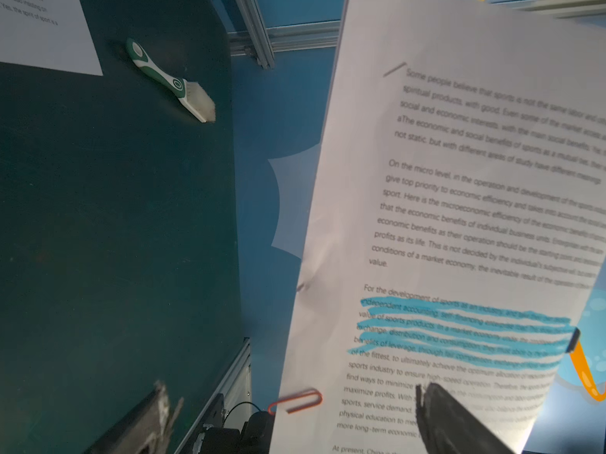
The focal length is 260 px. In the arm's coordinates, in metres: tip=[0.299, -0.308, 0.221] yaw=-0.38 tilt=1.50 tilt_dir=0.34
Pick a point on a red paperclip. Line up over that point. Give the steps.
Red paperclip: pixel (294, 402)
Where the gripper would land: left of the image
Gap right in the image ≈ 0.064 m
Gap up in the image ≈ -0.022 m
Image right, in the arm's axes = (cos(yaw), sin(yaw)) = (cos(-0.38), sin(-0.38)) = (0.929, -0.371)
Image up, in the arm's axes = (-sin(yaw), cos(yaw)) = (0.371, 0.929)
Move = gap right × image right + gap up × image up = 0.064 × (0.929, -0.371) + (-0.022) × (0.371, 0.929) = (0.051, -0.044) m
New position = tip + move = (0.299, -0.308) + (0.051, -0.044) = (0.350, -0.352) m
Distance to move = √(0.051² + (-0.044)²) = 0.067 m
Lined up before the move (within 0.02 m)? 0.067 ≥ 0.02, so no
